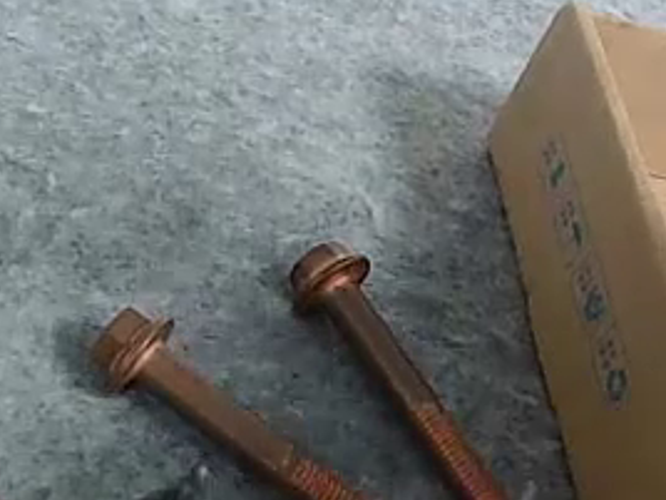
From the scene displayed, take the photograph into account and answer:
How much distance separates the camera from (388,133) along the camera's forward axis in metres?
0.349

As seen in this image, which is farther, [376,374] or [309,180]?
[309,180]

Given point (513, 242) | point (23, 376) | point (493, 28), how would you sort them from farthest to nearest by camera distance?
point (493, 28) > point (513, 242) > point (23, 376)

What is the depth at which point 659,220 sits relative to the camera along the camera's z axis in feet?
0.856

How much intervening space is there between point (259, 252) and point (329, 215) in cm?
2.9

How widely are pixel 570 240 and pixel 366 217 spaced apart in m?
0.057

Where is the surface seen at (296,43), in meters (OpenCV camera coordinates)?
(-0.012, -0.067, 0.369)

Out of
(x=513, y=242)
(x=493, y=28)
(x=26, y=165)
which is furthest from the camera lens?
(x=493, y=28)

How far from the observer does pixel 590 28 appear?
0.316 m

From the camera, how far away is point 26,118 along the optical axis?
0.298 metres

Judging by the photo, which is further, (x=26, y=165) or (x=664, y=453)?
(x=26, y=165)

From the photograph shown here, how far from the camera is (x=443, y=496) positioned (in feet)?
0.820

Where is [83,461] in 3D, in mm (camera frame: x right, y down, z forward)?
(-51, 43, 224)

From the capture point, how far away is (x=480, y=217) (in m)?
0.333

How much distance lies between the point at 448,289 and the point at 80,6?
143 mm

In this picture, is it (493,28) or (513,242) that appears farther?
(493,28)

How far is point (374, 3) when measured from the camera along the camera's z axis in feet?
1.325

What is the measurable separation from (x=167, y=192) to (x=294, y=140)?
51mm

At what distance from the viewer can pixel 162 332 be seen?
0.242 metres

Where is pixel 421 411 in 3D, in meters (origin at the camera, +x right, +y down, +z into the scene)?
(0.020, 0.037, 0.256)

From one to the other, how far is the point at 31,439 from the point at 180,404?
3.2 cm

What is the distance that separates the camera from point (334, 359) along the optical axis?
0.886 feet

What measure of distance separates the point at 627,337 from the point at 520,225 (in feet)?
0.228
